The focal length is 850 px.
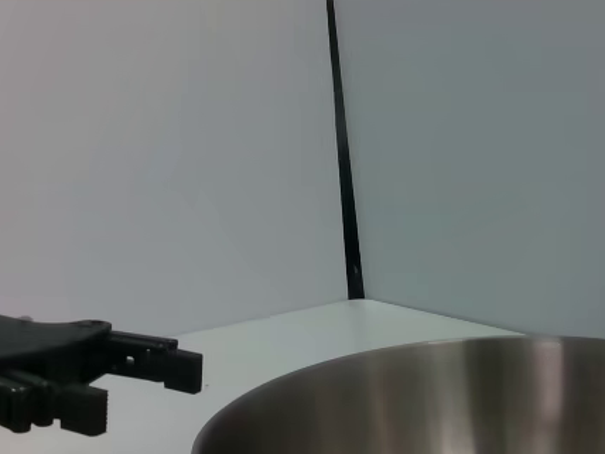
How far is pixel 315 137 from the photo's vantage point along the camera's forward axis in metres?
0.994

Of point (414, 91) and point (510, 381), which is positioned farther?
point (414, 91)

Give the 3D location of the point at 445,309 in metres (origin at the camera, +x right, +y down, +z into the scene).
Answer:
(0.152, 0.087, 0.897)

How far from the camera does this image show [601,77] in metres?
0.661

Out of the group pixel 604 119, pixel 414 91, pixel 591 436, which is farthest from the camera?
pixel 414 91

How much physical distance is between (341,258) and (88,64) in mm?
359

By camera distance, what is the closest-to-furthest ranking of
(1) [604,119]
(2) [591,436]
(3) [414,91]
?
(2) [591,436]
(1) [604,119]
(3) [414,91]

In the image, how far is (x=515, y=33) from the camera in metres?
0.740

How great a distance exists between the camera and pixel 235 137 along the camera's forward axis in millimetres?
948

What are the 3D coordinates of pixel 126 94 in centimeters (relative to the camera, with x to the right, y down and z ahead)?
(-17.6, -13.4, 88.9)

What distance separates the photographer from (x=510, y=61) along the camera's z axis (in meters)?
0.749

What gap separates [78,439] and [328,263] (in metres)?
0.447

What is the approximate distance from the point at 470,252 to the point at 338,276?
22.5 cm

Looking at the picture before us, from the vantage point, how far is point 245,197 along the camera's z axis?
962 millimetres

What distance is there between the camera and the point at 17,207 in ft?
2.804

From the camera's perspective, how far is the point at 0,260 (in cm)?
85.4

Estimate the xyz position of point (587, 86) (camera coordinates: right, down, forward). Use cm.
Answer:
(22.8, -11.2, 67.6)

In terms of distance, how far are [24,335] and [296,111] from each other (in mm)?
582

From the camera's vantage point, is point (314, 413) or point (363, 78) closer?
point (314, 413)

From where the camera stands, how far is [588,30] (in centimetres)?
66.5

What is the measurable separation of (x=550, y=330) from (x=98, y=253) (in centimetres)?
45.7

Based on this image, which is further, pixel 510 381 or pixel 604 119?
pixel 604 119

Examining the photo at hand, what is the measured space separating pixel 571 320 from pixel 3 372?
49.4cm
